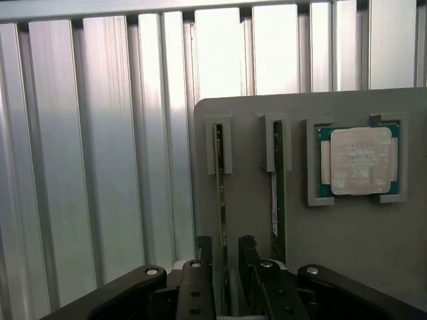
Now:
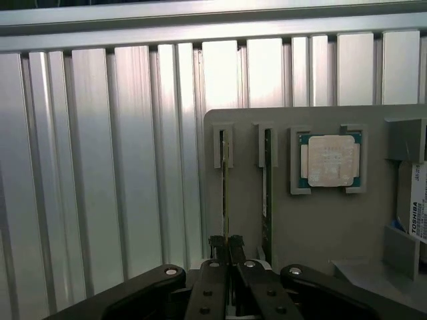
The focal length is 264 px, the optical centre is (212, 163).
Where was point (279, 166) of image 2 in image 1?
[294, 170]
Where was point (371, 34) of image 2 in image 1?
[413, 0]
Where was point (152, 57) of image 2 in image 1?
[132, 33]
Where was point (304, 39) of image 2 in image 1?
[326, 5]
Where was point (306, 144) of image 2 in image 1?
[327, 140]
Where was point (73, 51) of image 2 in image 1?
[30, 24]
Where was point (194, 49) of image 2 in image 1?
[185, 20]
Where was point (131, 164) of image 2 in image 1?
[107, 168]
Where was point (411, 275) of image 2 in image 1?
out of view
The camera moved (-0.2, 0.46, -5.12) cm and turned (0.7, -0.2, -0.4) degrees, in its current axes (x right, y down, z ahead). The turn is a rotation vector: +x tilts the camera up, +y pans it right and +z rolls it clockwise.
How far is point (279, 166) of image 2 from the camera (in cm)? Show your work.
In image 1: (294, 170)
Lens distortion: small
With the camera's turn undone = (294, 170) rotated by (-0.7, 0.2, 0.4) degrees = (295, 174)
Parallax in x = 295 - 279 = 16 px
Pixels from centre = 295 - 212 = 83 px
Depth = (focal length · move right - pixels from centre · move ahead) / parallax = (264 · (-0.2) - 83 · (-5.12)) / 16 = (-52.8 - (-424.96)) / 16 = 372.16 / 16 = 23.3 cm
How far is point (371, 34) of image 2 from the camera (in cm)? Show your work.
In image 1: (413, 0)
Lens distortion: small
With the camera's turn undone = (413, 0) rotated by (-0.7, 0.2, 0.4) degrees = (414, 5)
Parallax in x = 414 - 371 = 43 px
Pixels from centre = 414 - 212 = 202 px
Depth = (focal length · move right - pixels from centre · move ahead) / parallax = (264 · (-0.2) - 202 · (-5.12)) / 43 = (-52.8 - (-1034.24)) / 43 = 981.44 / 43 = 22.8 cm
